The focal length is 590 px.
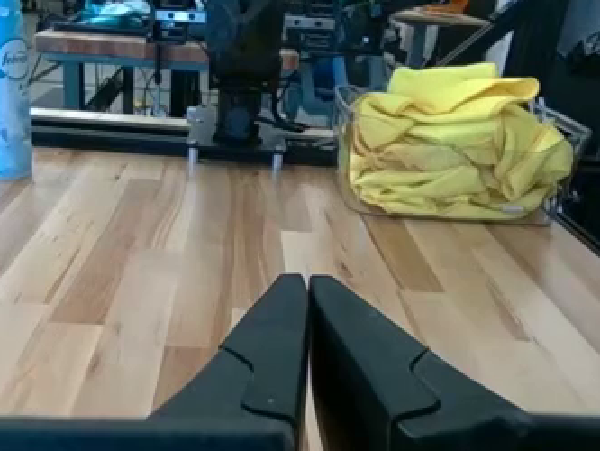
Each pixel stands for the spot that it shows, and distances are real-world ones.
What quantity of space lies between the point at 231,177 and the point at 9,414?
421 millimetres

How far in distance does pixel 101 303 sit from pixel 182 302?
59 millimetres

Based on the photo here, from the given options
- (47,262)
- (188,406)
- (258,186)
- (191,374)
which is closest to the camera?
(188,406)

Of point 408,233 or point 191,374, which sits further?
point 408,233

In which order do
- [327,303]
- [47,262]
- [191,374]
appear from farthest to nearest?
[47,262] → [191,374] → [327,303]

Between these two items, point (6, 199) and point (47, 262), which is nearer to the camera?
point (47, 262)

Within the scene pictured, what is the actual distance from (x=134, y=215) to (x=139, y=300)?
0.514 ft

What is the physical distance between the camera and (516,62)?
0.745 metres

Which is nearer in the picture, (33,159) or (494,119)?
(494,119)

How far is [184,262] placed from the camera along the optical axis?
0.495m

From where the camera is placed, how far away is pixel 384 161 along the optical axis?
24.38 inches

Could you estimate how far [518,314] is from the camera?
0.478 metres

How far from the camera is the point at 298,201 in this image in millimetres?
651

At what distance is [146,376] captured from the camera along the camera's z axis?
0.357 meters

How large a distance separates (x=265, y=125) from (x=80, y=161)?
0.253m

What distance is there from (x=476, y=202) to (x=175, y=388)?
16.25 inches

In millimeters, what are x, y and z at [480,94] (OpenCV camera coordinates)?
(186, -136, 615)

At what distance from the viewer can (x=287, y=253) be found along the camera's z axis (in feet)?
1.742

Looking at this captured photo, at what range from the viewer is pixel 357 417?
0.248 feet

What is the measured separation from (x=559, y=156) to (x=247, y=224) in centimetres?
33.4

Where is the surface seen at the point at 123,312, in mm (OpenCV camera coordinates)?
(-127, 63, 414)

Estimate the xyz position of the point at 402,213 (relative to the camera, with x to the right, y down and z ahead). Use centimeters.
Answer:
(10.8, -1.3, 63.5)

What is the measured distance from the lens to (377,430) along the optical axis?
2.68 inches
